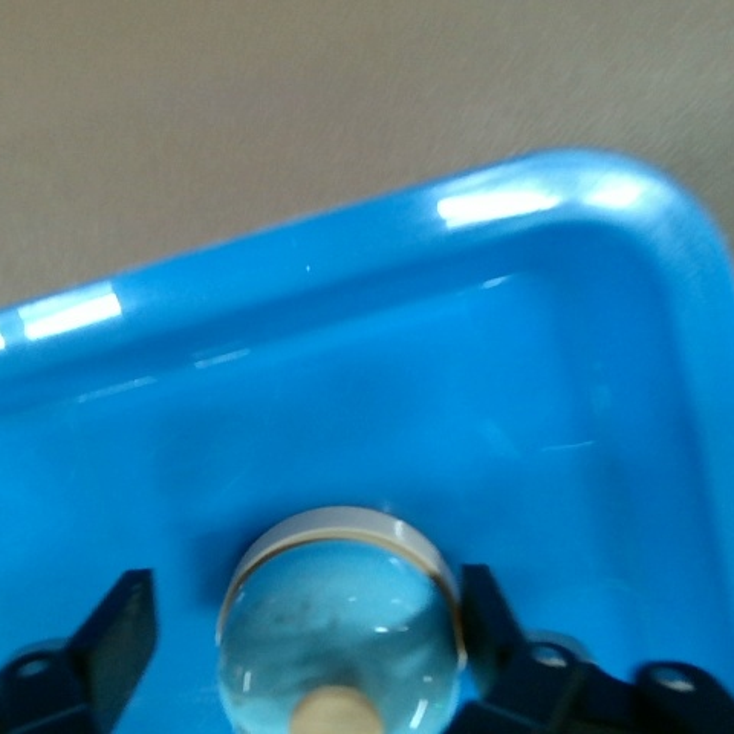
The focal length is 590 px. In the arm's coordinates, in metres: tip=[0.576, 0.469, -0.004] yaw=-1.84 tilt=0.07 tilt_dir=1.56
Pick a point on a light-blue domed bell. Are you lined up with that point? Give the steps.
Light-blue domed bell: at (340, 627)
Spot straight below the gripper: (307, 584)
Error right in the image ≈ 0.012 m
Error up in the image ≈ 0.014 m (measured parallel to the ground, though from here the point appears below the landing spot)
Image right, in the arm's axes = (cos(yaw), sin(yaw)) = (cos(-1.84), sin(-1.84)) = (-0.266, -0.964)
Image up, in the arm's axes = (-sin(yaw), cos(yaw)) = (0.964, -0.266)
Move = error right × image right + error up × image up = 0.012 × (-0.266, -0.964) + 0.014 × (0.964, -0.266) = (0.010, -0.015) m
New position = tip + move = (0.576, 0.469) + (0.010, -0.015) = (0.586, 0.454) m
Distance to move = √(0.010² + (-0.015)²) = 0.018 m
Lined up (within 0.02 m)? 0.018 < 0.02, so yes
